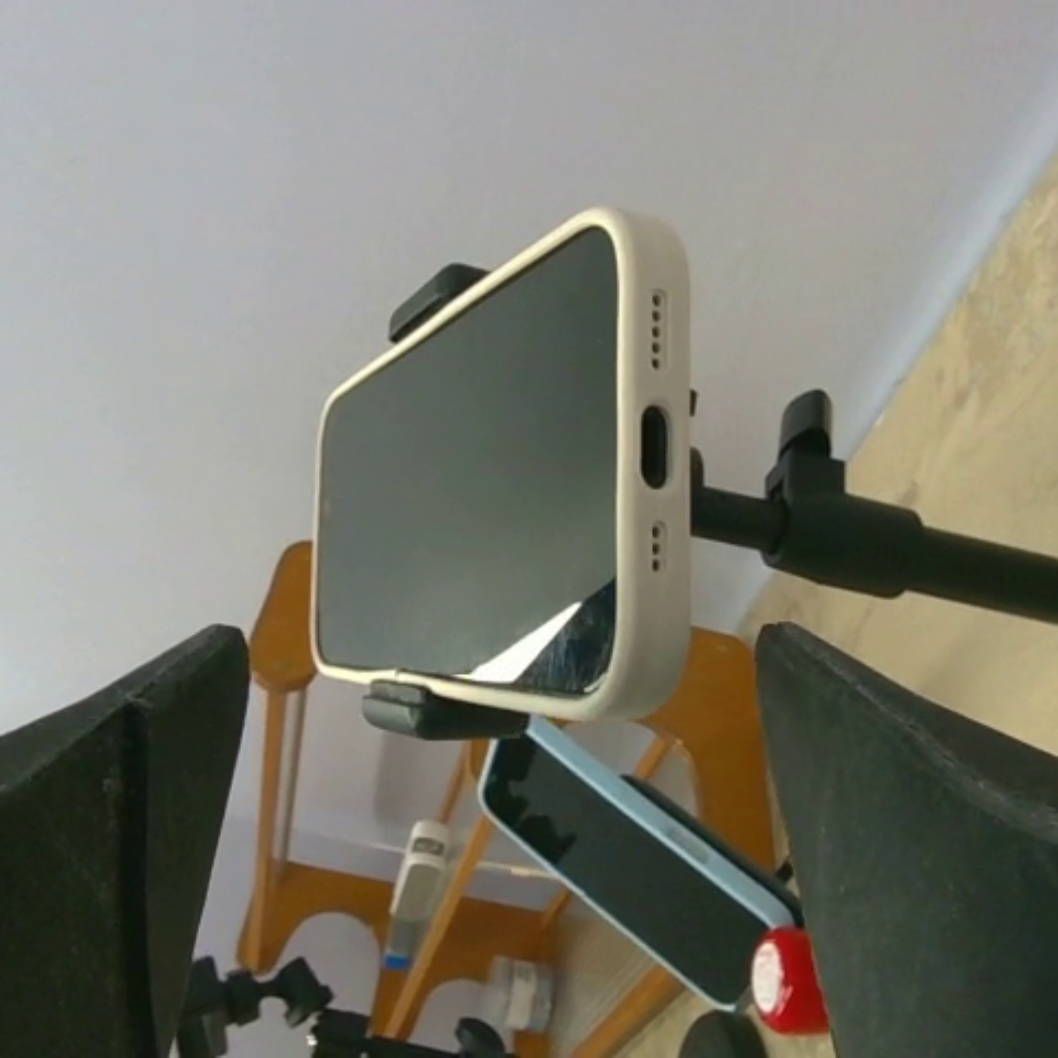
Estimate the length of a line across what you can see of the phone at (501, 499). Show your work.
Physical size ≈ 7.3 cm
Edge pixels: (501, 267), (501, 706)
Size in the image = 706 - 267 = 439 px
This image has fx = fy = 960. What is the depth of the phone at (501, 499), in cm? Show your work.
Depth = focal length * physical size / size in the image = 960 * 7.3 / 439 = 16.0 cm
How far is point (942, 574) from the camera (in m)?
0.219
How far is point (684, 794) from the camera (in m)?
0.676
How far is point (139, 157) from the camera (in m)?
0.475
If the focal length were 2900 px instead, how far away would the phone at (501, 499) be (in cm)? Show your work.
Depth = focal length * physical size / size in the image = 2900 * 7.3 / 439 = 48.2 cm
